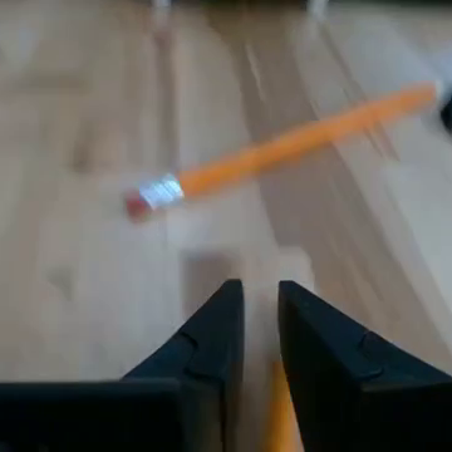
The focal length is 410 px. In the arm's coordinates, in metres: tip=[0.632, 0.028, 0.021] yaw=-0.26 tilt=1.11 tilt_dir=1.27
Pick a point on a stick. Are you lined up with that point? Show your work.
Stick: at (278, 414)
Where the gripper would land, going straight down: (257, 333)
Offset right in the picture ≈ 0.004 m
Offset up in the picture ≈ -0.024 m
Picture right, in the arm's axes = (cos(yaw), sin(yaw)) = (cos(-0.26), sin(-0.26)) = (0.966, -0.257)
Picture up, in the arm's axes = (-sin(yaw), cos(yaw)) = (0.257, 0.966)
Move = offset right × picture right + offset up × picture up = 0.004 × (0.966, -0.257) + (-0.024) × (0.257, 0.966) = (-0.002, -0.024) m
Target = tip + move = (0.632, 0.028) + (-0.002, -0.024) = (0.630, 0.004) m
Distance to move = √((-0.002)² + (-0.024)²) = 0.024 m
Lined up (within 0.02 m)? 0.024 ≥ 0.02, so no
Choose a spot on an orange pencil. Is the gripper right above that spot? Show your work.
Orange pencil: at (295, 145)
Where the gripper would land, going straight down: (257, 333)
Offset right in the picture ≈ 0.021 m
Offset up in the picture ≈ 0.092 m
Picture right, in the arm's axes = (cos(yaw), sin(yaw)) = (cos(-0.26), sin(-0.26)) = (0.966, -0.257)
Picture up, in the arm's axes = (-sin(yaw), cos(yaw)) = (0.257, 0.966)
Move = offset right × picture right + offset up × picture up = 0.021 × (0.966, -0.257) + 0.092 × (0.257, 0.966) = (0.044, 0.083) m
Target = tip + move = (0.632, 0.028) + (0.044, 0.083) = (0.676, 0.111) m
Distance to move = √(0.044² + 0.083²) = 0.094 m
Lined up (within 0.02 m)? 0.094 ≥ 0.02, so no
